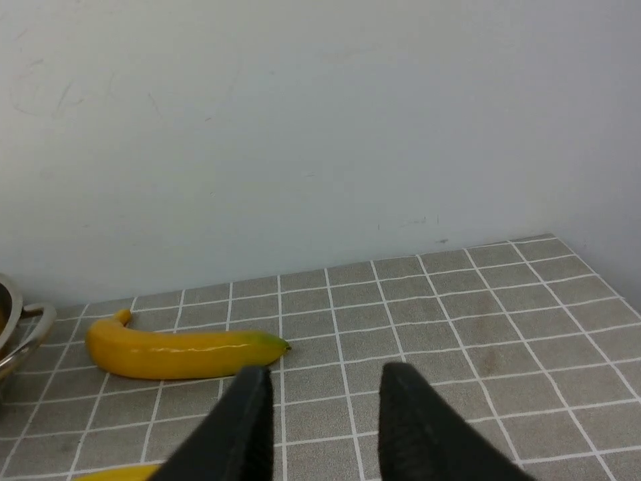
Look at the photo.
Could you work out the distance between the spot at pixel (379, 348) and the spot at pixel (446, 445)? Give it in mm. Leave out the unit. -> 426
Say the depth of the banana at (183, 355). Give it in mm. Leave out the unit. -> 475
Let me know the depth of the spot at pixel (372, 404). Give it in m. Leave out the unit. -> 0.442
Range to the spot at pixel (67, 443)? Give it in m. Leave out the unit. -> 0.436
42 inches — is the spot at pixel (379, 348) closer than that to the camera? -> yes
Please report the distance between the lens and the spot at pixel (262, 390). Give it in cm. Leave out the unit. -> 10.1
